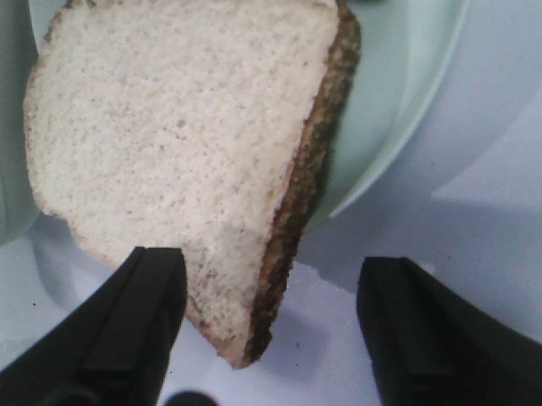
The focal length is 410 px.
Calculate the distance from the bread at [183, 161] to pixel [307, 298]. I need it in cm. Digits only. 6.9
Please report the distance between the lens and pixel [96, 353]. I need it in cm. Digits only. 7.2
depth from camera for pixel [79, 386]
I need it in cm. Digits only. 6.7
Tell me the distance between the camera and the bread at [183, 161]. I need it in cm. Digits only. 13.9
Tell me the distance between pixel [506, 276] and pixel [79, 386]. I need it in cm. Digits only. 10.7
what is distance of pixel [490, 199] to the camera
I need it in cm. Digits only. 11.3
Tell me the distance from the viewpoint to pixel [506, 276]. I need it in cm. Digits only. 11.5
